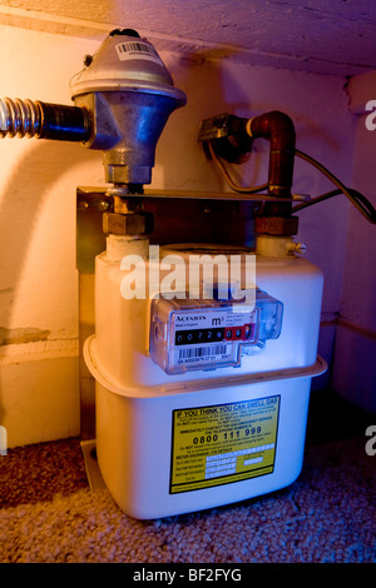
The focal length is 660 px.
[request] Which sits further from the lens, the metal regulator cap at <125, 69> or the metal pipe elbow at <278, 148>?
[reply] the metal pipe elbow
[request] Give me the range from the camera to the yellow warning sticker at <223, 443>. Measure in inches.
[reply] 26 in
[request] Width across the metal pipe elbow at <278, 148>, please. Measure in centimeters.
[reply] 5 cm
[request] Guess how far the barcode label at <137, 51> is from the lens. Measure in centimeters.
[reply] 62 cm
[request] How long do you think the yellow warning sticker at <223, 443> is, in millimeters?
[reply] 116 mm
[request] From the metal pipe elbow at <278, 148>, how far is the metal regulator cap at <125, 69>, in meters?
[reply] 0.19 m
